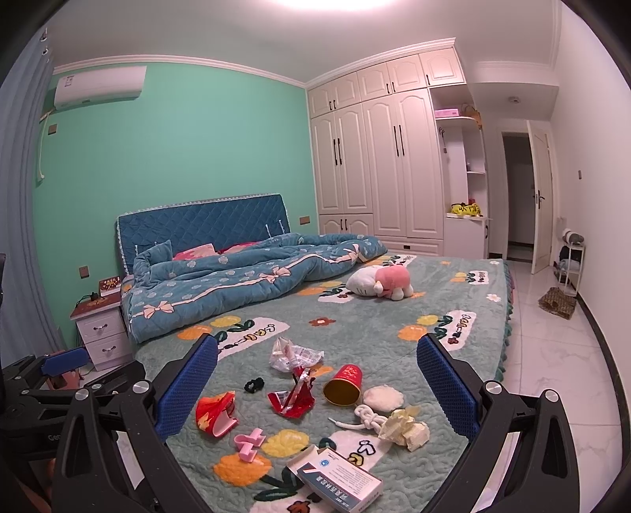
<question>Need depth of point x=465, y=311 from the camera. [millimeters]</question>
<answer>about 700 millimeters</answer>
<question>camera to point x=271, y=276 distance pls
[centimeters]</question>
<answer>about 112.9 centimeters</answer>
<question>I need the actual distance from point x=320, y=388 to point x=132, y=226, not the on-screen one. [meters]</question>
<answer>about 1.906 meters</answer>
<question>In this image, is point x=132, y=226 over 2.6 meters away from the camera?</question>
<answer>no</answer>
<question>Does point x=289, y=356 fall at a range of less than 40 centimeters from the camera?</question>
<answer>no</answer>
